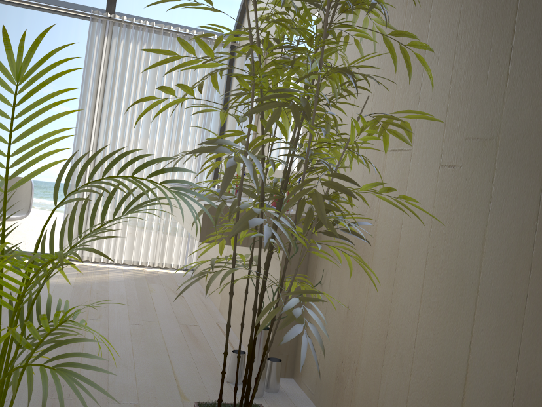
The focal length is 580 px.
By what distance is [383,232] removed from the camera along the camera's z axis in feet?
6.77

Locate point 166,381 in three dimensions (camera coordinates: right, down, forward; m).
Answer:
(-0.45, 0.76, 2.54)

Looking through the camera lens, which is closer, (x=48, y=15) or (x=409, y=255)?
(x=409, y=255)

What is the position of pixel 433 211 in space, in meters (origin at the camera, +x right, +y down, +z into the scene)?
(0.50, 0.02, 1.77)

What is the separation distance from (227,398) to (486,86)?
161 cm

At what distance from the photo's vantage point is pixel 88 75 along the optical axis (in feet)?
15.6

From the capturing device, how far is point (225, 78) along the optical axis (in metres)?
5.05

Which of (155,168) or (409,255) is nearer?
(409,255)

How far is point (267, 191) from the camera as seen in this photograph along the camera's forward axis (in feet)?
5.18

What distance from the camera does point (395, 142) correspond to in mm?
2057

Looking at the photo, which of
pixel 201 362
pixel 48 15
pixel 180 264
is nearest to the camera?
pixel 201 362

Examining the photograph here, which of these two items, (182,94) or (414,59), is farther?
(182,94)

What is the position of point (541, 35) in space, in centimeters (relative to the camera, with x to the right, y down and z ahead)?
(66, -41, 139)

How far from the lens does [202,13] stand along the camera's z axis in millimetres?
14878

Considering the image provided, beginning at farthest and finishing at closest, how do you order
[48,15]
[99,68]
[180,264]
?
[48,15]
[180,264]
[99,68]

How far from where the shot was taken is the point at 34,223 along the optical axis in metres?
14.5

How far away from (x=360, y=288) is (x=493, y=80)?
3.12 feet

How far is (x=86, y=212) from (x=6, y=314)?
1.76 m

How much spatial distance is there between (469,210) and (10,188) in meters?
1.17

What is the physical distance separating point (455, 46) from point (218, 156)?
796 mm

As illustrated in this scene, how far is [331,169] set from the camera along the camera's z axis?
4.80 feet

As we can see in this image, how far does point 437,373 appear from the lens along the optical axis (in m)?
1.66

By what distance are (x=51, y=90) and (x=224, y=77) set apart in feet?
35.1
